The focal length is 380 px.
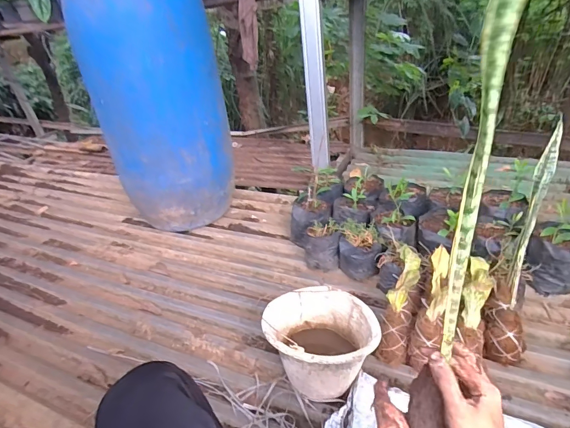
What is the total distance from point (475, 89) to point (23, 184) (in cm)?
214.9

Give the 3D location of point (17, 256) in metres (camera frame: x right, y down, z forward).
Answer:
(-1.013, 0.161, 1.440)

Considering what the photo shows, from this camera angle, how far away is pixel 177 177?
1.405m

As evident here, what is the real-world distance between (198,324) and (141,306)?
0.734ft

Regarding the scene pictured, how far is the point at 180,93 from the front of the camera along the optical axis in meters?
1.258

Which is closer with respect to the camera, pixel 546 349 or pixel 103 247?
pixel 546 349

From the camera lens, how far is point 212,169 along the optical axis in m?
1.393

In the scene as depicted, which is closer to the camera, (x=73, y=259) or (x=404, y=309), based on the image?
(x=404, y=309)

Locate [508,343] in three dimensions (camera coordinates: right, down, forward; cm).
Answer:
(49.7, 28.9, 82.8)

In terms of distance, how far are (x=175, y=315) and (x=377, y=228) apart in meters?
0.659

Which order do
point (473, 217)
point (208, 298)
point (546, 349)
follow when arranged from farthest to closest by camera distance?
1. point (208, 298)
2. point (546, 349)
3. point (473, 217)

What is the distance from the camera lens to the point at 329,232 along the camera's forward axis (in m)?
1.192

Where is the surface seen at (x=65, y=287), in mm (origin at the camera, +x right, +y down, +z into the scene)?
(-747, 250, 1287)

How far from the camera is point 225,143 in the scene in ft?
4.551

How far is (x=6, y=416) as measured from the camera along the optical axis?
889 millimetres

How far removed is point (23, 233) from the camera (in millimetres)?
1599

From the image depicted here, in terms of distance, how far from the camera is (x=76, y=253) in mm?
1434

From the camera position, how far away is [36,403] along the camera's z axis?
927 mm

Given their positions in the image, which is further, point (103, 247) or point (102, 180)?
point (102, 180)

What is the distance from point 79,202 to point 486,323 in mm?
1793

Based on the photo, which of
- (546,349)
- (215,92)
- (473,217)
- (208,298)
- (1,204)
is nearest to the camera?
(473,217)

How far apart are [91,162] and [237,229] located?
4.068 feet

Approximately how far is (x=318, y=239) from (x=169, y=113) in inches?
25.75
